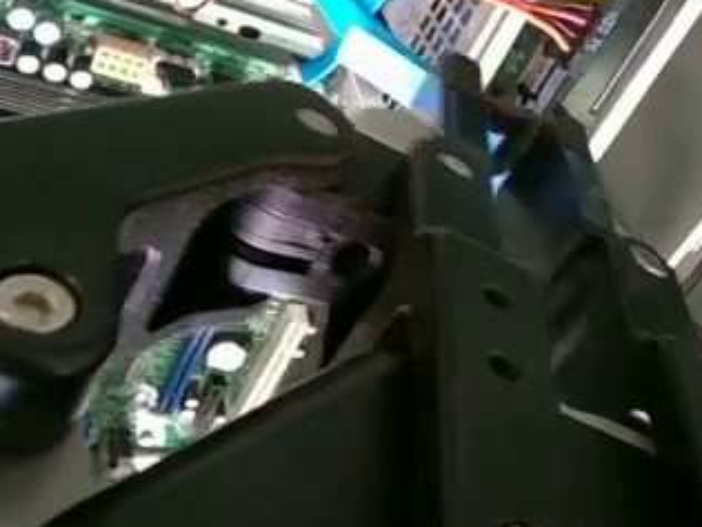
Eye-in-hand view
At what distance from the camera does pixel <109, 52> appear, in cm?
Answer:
About 32.4 cm.
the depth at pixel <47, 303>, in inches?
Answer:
About 2.9 in.
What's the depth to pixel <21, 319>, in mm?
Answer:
About 70 mm.
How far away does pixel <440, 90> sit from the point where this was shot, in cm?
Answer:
About 15.2 cm.
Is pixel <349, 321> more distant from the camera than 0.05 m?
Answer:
Yes.
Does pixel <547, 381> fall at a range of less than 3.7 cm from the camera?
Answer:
No.
